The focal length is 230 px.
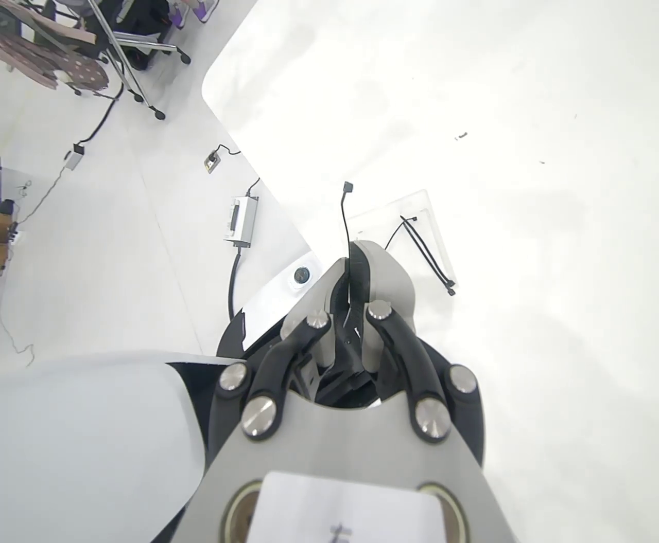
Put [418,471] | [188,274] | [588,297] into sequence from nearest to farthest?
1. [418,471]
2. [588,297]
3. [188,274]

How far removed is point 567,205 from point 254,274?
1201 mm

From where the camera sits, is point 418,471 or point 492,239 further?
point 492,239

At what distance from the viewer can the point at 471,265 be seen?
0.718 feet

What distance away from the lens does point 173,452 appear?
8.61 inches

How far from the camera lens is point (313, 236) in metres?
0.291

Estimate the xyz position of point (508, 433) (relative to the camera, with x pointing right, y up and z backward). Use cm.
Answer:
(13.2, -14.9, -19.0)

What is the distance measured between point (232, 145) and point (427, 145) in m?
1.523

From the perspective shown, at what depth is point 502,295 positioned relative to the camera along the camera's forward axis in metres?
0.206

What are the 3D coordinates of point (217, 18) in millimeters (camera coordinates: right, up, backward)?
(-932, 1667, -1619)

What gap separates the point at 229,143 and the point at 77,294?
1.880 meters

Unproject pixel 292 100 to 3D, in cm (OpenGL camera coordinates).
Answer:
(-8.6, 23.3, -34.5)

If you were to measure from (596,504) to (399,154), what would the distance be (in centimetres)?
33.9

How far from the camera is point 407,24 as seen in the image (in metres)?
0.286

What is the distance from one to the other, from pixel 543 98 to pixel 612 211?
119mm

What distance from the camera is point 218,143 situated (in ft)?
4.792

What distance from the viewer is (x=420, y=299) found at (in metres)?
0.233

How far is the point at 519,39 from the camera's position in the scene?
0.231 meters

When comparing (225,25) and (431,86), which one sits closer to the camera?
(431,86)

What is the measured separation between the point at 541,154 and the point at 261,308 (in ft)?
2.322

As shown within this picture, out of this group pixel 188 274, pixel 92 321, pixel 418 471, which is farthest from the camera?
pixel 92 321

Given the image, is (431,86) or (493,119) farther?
(431,86)

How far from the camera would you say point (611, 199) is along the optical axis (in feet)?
0.608
